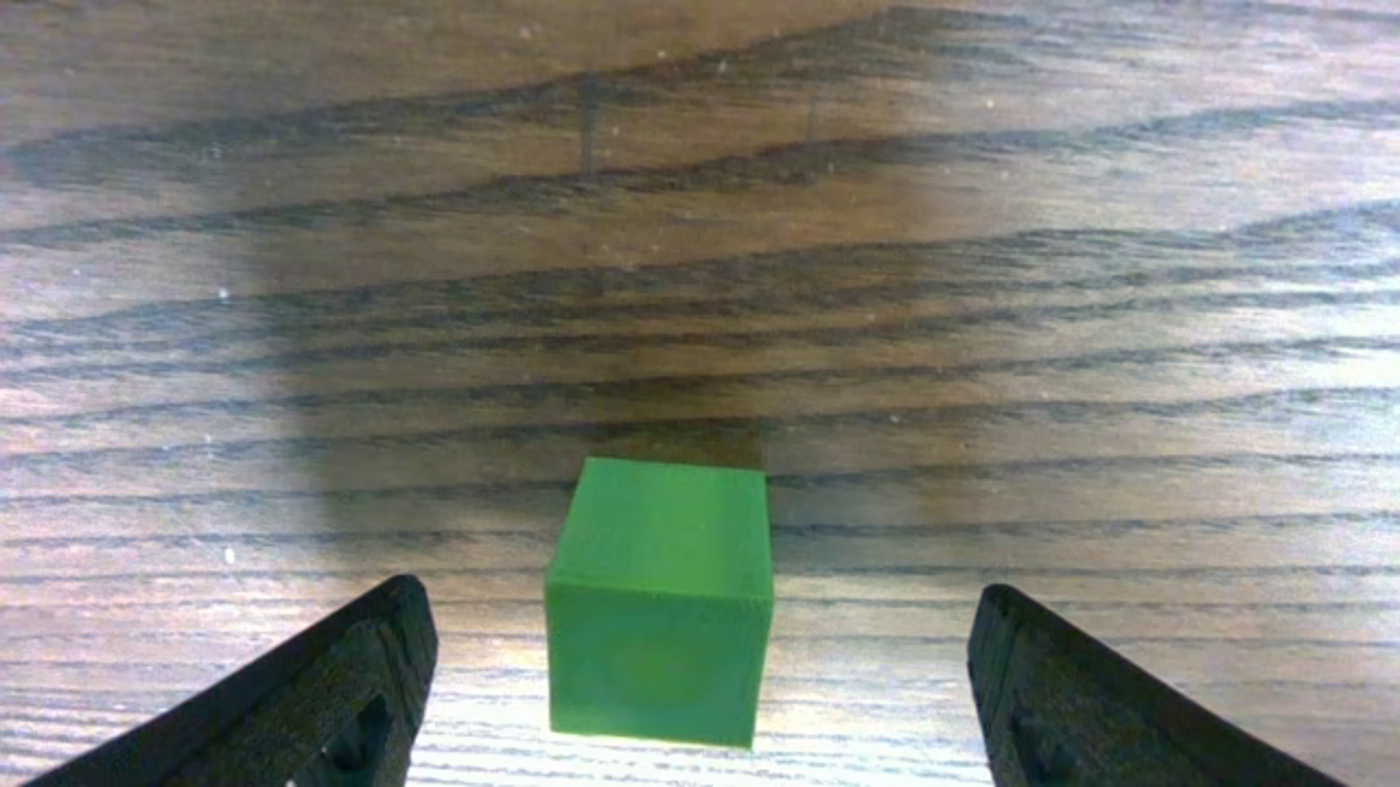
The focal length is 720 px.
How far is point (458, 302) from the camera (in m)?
0.093
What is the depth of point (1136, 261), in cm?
8.8
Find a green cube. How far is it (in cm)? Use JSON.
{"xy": [659, 602], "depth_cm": 8.0}
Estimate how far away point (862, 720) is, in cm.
12.5
